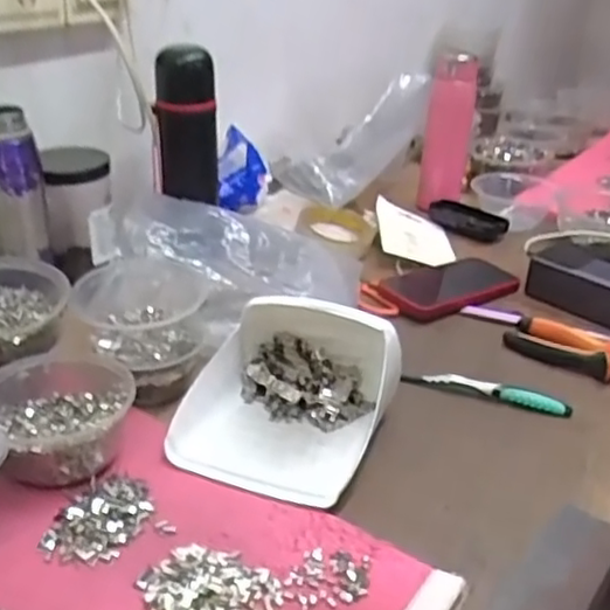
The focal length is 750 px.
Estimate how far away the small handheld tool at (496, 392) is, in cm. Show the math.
Opposite edges: (402, 375), (571, 414)
True size parallel to the image plane ≈ 15.7 cm
Size in the image = √((571 - 402)² + (414 - 375)²) = 173 px
Depth = focal length · true size / size in the image = 750 · 15.7 / 173 = 68.1 cm
